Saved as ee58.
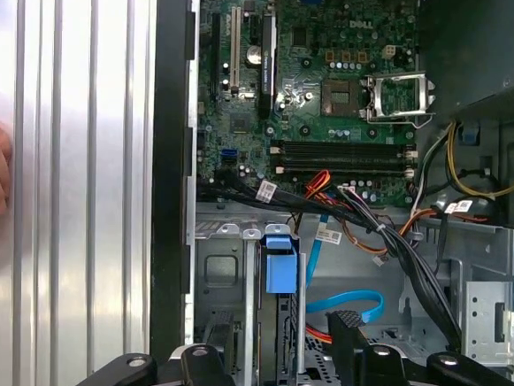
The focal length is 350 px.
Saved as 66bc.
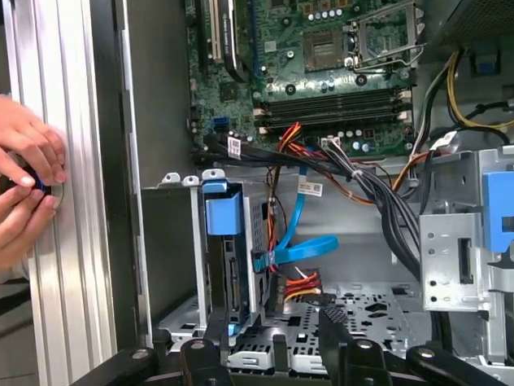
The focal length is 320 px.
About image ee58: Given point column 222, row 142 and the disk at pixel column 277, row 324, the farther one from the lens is point column 222, row 142.
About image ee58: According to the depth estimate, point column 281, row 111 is 380 mm from the camera.
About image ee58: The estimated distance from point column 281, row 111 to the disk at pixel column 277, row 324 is 225 mm.
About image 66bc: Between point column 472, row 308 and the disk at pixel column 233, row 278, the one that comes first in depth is point column 472, row 308.
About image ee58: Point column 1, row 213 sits 380 mm from the camera.
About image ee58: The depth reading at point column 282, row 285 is 242 mm.
